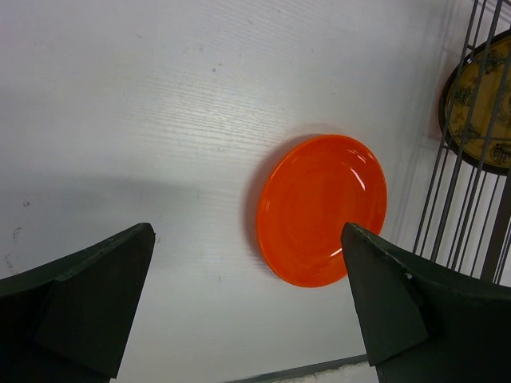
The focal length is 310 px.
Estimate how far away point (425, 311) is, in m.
0.075
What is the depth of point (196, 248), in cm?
26.4
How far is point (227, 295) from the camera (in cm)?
28.6
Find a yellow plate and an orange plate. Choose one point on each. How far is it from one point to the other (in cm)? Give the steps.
Yellow plate: at (497, 159), depth ≈ 31.7 cm
Orange plate: at (327, 185), depth ≈ 30.4 cm
Gap across the image ≈ 18.1 cm
Depth gap = 31.7 - 30.4 = 1.3 cm
Total distance = sqrt(gap across the image^2 + depth gap^2) = sqrt(18.1^2 + 1.3^2) = 18.1 cm
